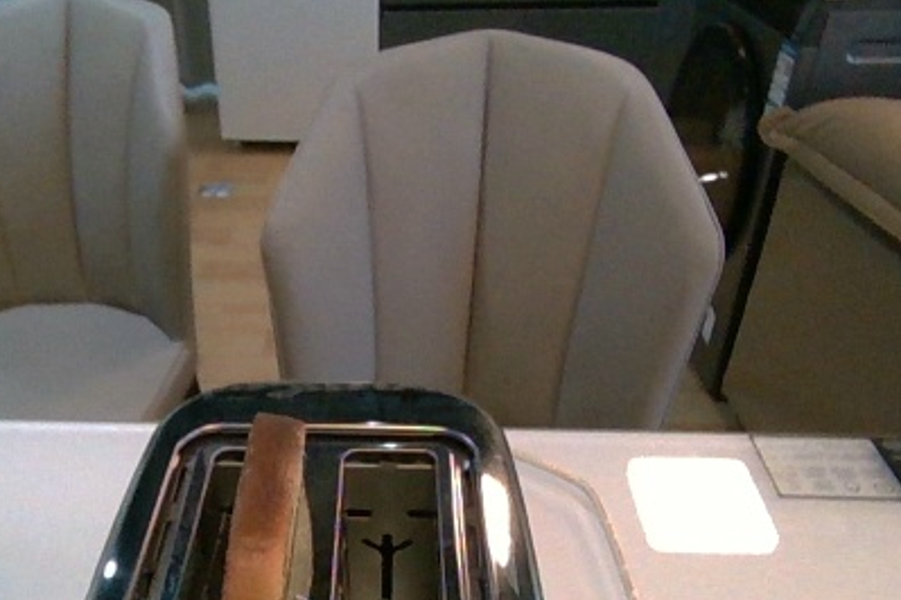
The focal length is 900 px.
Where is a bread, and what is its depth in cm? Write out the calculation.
Pixel: (267, 513)
Endpoints: (225, 580), (290, 588)
Apparent span = √((290 - 225)² + (588 - 580)²) = 65 px
Physical span ≈ 2.0 cm
Depth = focal length · physical span / apparent span = 900 · 2.0 / 65 = 27.7 cm
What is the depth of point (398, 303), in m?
1.099
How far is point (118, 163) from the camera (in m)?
1.301
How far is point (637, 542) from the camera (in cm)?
59.5
